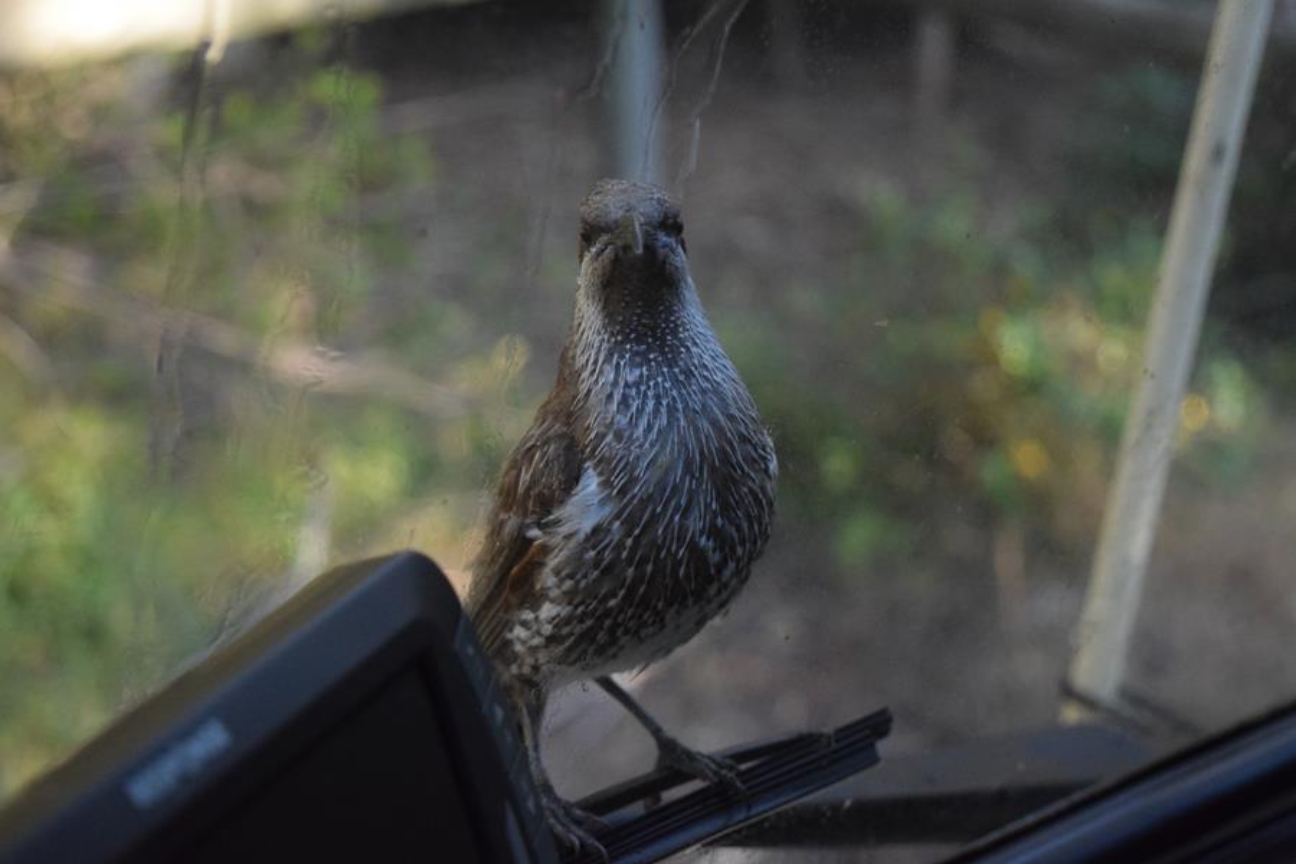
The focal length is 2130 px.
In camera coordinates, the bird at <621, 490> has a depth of 639 millimeters.
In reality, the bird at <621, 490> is 82 millimeters wide.
